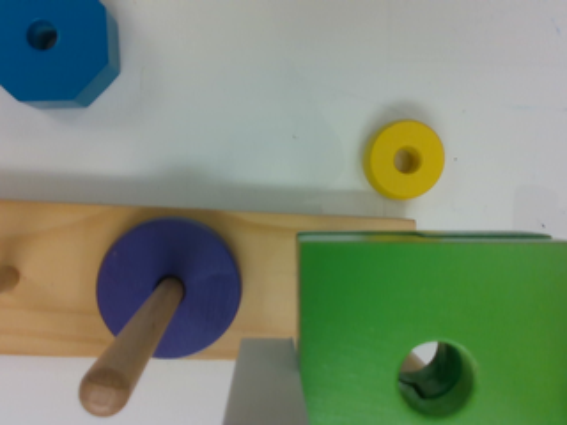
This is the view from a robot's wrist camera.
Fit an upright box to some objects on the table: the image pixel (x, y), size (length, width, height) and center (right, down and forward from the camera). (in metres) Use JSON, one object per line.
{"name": "yellow round ring", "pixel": [406, 158], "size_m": [0.046, 0.043, 0.018], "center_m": [0.069, -0.031, 0.323]}

